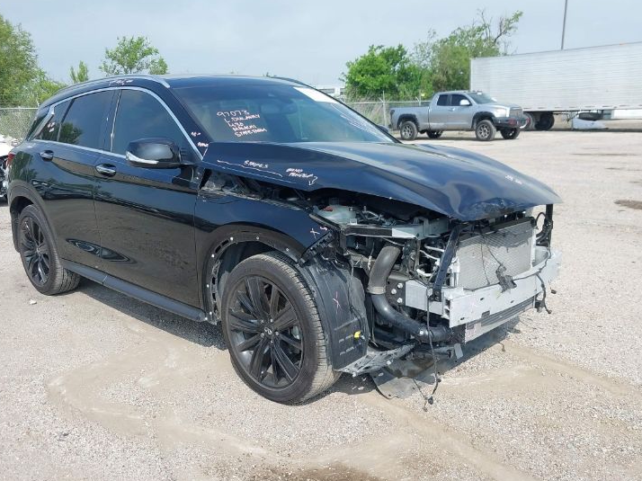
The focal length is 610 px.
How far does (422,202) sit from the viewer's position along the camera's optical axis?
3048 mm

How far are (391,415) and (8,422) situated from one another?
7.40ft

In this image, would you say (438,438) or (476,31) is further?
(476,31)

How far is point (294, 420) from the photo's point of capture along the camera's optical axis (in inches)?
139

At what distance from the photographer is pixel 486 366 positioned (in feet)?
13.5

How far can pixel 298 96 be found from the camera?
478 cm

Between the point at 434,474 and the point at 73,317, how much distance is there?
3.59 meters

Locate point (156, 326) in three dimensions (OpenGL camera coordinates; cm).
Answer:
(-134, -71, -502)

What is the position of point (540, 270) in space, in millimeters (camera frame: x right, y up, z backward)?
(1370, -185, -3812)

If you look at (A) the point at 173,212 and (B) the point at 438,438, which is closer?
(B) the point at 438,438

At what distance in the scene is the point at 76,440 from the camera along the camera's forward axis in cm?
341

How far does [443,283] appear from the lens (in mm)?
3239

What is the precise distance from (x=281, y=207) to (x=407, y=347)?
3.46 ft

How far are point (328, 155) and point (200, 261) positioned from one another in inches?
43.6

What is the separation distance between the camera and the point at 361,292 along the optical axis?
3404 millimetres

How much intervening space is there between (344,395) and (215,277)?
1.10 metres

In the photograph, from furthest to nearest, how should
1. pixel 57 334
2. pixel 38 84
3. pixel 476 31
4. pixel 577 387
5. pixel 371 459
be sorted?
pixel 476 31 > pixel 38 84 > pixel 57 334 > pixel 577 387 > pixel 371 459

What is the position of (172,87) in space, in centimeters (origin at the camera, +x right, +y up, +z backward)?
(-104, 106, -428)

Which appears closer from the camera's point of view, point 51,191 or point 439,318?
point 439,318

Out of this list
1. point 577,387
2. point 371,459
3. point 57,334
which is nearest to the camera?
point 371,459

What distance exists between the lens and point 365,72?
1694 inches

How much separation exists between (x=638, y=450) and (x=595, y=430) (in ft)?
0.81

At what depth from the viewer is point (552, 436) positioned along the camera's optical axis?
3.30 meters
